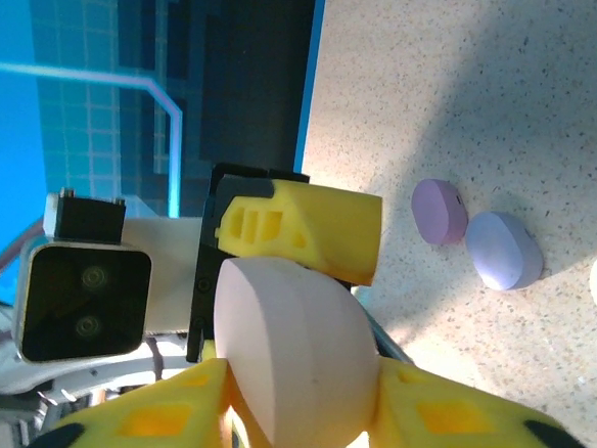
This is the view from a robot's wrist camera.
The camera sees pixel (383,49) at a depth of 46.0 cm.
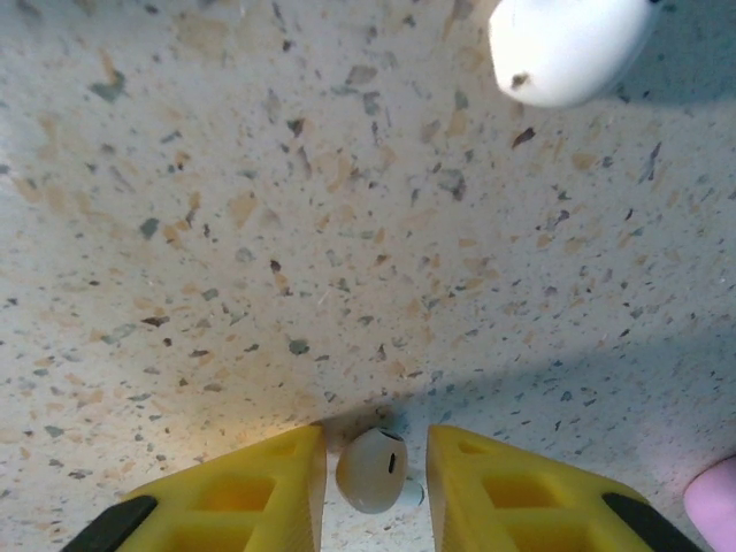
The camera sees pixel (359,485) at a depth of 9.0 cm.
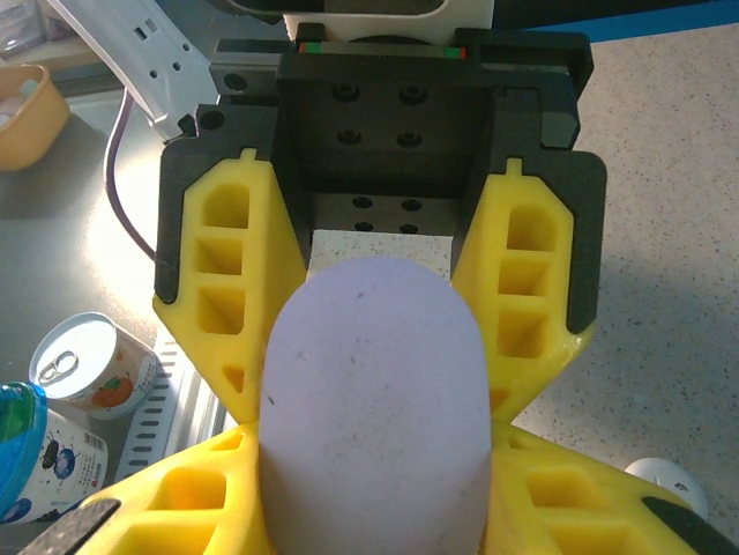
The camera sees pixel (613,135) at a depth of 48.2 cm.
